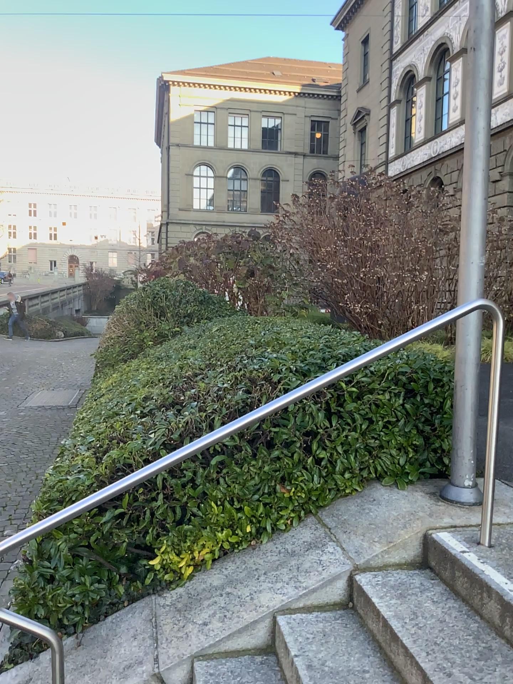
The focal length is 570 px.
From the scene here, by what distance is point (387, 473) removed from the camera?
9.83ft

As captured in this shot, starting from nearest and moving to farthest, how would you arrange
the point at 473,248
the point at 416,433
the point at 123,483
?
the point at 123,483 → the point at 473,248 → the point at 416,433

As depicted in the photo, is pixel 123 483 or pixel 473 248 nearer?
pixel 123 483

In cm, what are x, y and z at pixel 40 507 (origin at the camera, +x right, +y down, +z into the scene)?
(-110, 89, 291)

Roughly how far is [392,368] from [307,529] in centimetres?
98

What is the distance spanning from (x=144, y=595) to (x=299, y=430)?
1157 mm

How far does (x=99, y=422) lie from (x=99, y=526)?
913 mm

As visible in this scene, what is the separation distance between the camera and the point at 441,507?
261 centimetres

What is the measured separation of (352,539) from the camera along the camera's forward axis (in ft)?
8.36

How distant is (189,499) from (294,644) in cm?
97

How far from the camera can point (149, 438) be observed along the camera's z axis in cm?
295

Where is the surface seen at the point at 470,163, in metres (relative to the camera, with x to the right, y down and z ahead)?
(0.99, -0.79, 2.62)

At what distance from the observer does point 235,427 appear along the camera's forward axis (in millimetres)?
2441

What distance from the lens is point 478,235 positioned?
2654mm

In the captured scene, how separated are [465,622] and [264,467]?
1.18 meters

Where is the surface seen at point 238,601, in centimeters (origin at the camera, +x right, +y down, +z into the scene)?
(-8, 116, 246)

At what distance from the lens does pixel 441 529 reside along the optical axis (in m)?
2.40

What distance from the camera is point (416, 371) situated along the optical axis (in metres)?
3.15

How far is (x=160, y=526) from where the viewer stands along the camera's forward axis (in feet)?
10.0

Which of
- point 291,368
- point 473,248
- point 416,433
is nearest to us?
point 473,248

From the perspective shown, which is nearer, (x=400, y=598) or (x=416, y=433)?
(x=400, y=598)

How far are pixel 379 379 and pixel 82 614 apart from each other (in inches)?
75.5
